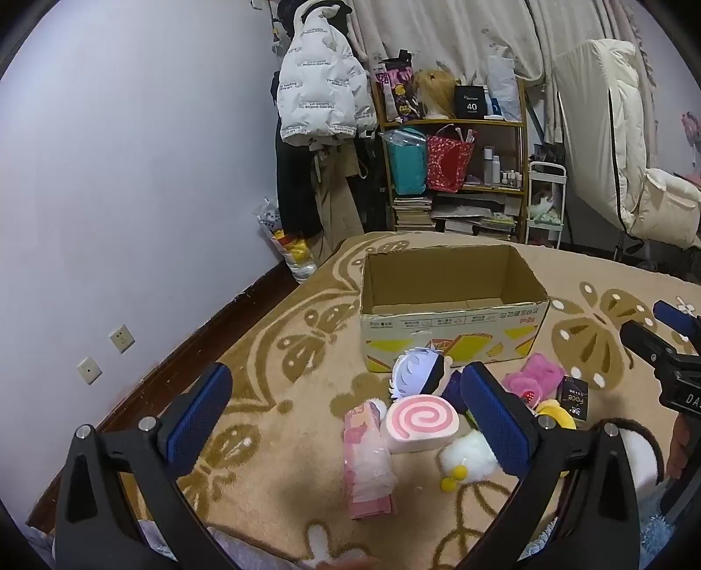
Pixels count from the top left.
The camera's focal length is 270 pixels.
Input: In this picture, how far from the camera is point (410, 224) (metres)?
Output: Maybe 1.321 m.
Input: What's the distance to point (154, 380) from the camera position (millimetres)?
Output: I'd estimate 887 mm.
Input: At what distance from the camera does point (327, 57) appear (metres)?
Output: 0.797 m from the camera.
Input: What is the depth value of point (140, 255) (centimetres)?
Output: About 82.3 cm from the camera.
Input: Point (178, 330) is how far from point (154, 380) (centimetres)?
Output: Around 26.0 cm.
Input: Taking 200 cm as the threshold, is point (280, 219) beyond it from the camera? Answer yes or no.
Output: No
